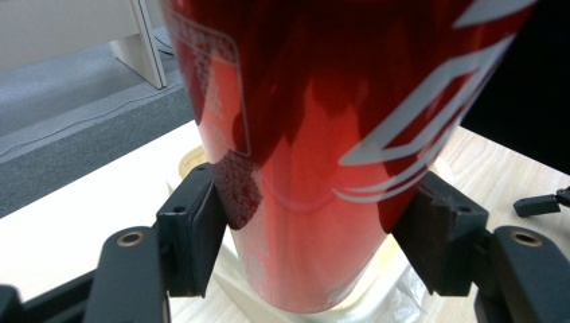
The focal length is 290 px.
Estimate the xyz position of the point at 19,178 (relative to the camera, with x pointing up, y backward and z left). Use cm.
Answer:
(-7.1, -118.5, 108.4)

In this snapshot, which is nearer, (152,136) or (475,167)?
(475,167)

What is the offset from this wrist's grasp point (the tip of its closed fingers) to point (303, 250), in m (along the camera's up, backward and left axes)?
(-0.016, 0.039, 0.006)

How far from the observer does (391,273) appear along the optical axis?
15.3 cm

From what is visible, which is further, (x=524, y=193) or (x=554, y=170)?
(x=554, y=170)

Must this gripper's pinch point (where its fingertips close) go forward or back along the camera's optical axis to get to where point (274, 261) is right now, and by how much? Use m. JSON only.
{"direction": "back", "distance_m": 0.031}

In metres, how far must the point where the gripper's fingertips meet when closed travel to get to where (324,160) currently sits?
0.06

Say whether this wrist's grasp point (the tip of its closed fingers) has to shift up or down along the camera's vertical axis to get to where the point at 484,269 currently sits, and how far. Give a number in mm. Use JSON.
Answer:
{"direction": "down", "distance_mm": 18}

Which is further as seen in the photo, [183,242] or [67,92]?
[67,92]

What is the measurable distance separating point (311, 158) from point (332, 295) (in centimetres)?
6.4

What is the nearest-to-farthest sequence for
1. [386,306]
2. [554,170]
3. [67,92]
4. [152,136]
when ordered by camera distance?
1. [386,306]
2. [554,170]
3. [152,136]
4. [67,92]

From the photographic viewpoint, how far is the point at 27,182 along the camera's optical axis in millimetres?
1172

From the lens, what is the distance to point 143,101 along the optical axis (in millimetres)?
1585

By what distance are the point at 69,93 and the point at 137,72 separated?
1.253ft

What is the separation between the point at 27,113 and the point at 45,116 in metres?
0.10

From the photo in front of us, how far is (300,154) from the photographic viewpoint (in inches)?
2.02

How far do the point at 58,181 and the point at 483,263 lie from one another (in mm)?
1476

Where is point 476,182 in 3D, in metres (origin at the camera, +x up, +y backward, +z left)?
(-0.029, -0.398, -0.266)

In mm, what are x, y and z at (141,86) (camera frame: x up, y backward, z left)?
(431, -1683, 824)

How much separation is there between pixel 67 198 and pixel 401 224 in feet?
1.32

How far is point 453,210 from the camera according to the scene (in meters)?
0.07

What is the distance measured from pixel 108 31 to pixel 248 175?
1653 millimetres

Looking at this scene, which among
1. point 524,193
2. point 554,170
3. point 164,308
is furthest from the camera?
point 554,170

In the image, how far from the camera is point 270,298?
0.10 m

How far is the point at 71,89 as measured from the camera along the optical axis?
64.60 inches

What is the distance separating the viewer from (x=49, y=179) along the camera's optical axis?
1.18 metres

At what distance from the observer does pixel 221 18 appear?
39 millimetres
